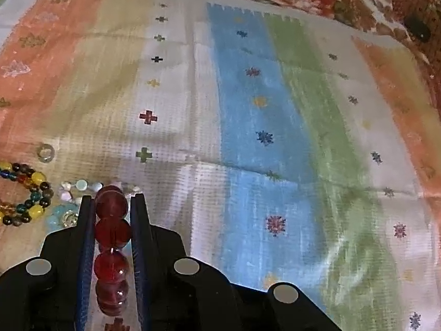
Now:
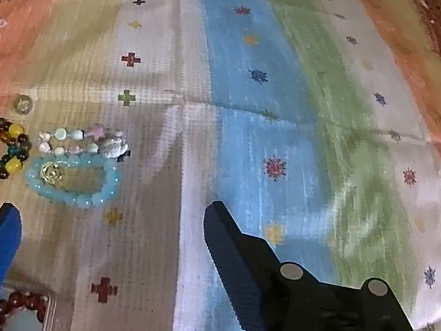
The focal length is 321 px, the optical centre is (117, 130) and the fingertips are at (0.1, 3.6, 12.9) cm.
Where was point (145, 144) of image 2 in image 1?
[159, 200]
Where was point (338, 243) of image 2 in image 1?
[329, 292]
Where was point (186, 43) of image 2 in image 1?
[200, 104]
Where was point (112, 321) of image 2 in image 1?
out of view
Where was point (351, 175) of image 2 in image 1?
[345, 231]
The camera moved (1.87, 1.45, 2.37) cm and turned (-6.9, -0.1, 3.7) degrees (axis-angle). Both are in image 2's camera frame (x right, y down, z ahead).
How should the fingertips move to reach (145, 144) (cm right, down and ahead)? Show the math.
Match in image 1: (159, 200)
Lens distortion: too large to triangulate
Estimated depth ≈ 26.8 cm
Right of the camera = (x - centre x) × depth / focal length = (145 - 117) × 26.8 / 321 = 2.3 cm
Down from the camera = (y - centre y) × depth / focal length = (144 - 130) × 26.8 / 321 = 1.2 cm
Offset = (right, down, depth) - fingertips = (2.3, 1.2, 26.8) - (0.1, 3.6, 12.9) = (2.2, -2.4, 13.9) cm
Between the fingers? no
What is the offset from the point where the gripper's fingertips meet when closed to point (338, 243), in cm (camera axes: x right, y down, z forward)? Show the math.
Match in image 1: (329, 292)
Lens distortion: too large to triangulate
Estimated depth ≈ 21.1 cm
Right of the camera ≈ 18.7 cm
Down from the camera ≈ 9.6 cm
Offset = (right, down, depth) - fingertips = (18.7, 9.6, 21.1) - (0.1, 3.6, 12.9) = (18.6, 6.0, 8.2) cm
Between the fingers? no
